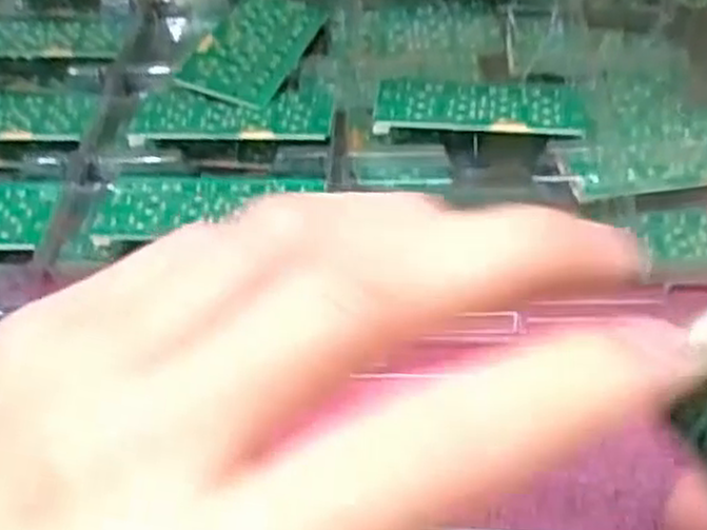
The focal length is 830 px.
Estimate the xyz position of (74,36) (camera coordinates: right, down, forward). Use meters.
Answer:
(-0.152, -0.124, 0.451)

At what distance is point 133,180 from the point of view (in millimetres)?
370

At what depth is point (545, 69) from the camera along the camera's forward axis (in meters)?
0.434

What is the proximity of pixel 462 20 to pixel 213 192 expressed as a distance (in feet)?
0.615

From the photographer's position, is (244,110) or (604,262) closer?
(604,262)

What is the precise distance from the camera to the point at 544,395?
0.109m

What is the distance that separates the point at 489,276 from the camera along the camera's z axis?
0.116 meters

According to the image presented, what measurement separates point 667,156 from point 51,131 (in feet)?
0.929

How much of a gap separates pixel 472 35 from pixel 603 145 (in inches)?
4.53

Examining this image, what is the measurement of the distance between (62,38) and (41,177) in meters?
0.109

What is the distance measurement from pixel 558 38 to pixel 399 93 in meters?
0.111

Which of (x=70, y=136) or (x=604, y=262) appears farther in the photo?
(x=70, y=136)

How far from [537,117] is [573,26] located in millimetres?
106

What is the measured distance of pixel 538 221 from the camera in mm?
129

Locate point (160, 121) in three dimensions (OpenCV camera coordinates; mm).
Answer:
(-91, -67, 390)

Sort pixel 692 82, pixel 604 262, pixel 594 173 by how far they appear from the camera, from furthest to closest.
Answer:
pixel 692 82
pixel 594 173
pixel 604 262

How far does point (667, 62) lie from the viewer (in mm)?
442

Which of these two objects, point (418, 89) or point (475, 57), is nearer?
point (418, 89)

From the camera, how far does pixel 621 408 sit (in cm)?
11.1

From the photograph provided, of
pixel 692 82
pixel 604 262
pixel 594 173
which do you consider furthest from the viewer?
pixel 692 82

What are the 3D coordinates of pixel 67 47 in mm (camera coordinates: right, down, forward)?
(-151, -114, 437)

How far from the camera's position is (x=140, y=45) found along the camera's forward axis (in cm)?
45.3

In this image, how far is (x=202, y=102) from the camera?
1.320 feet
